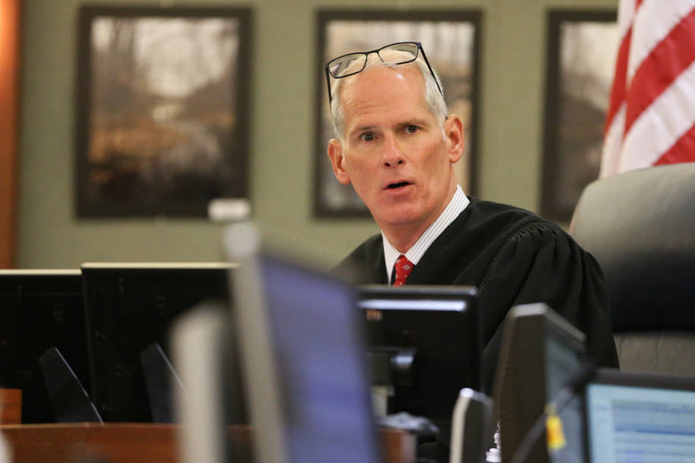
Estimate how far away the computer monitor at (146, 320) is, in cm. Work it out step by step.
Endpoints: (150, 263), (150, 422)
Actual size ≈ 19.4 cm
Size in the image = 422 - 263 = 159 px
Focal length ≈ 3660 px
Depth = focal length · actual size / size in the image = 3660 · 19.4 / 159 = 446.6 cm
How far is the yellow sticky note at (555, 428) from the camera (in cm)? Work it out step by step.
Endpoints: (551, 404), (557, 450)
Actual size ≈ 3.7 cm
Size in the image = √((557 - 551)² + (450 - 404)²) = 46 px
Depth = focal length · actual size / size in the image = 3660 · 3.7 / 46 = 294.4 cm
